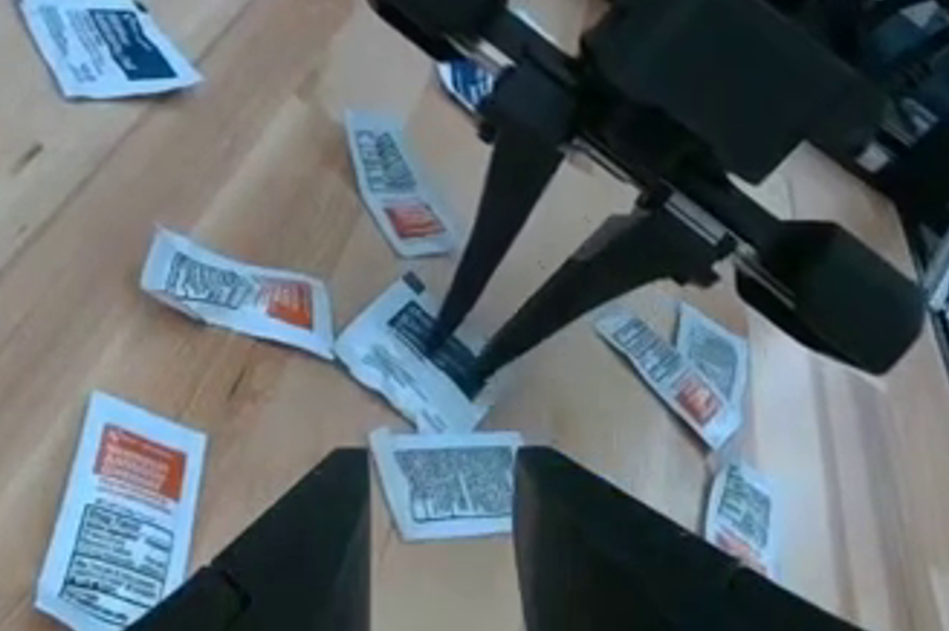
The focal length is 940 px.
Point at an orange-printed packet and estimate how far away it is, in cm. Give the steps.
Position in the image: (114, 568)
Endpoints: (62, 508), (190, 545)
Size in the image = √((190 - 62)² + (545 - 508)²) = 133 px
True size ≈ 3.0 cm
Distance from the camera = focal length × true size / size in the image = 940 × 3.0 / 133 = 21.2 cm
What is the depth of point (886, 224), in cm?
58.8
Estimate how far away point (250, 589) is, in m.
0.07
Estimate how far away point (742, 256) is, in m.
0.28
